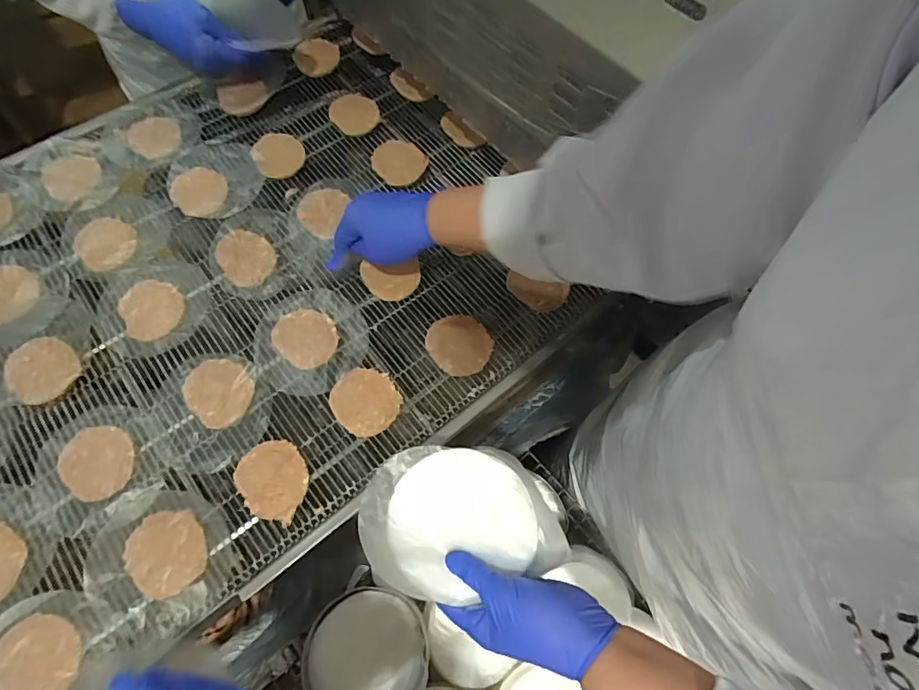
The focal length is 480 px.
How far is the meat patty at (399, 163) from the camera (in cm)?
63.1
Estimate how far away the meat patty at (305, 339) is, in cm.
52.8
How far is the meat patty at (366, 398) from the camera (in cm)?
50.3
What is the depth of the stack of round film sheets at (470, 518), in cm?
40.4
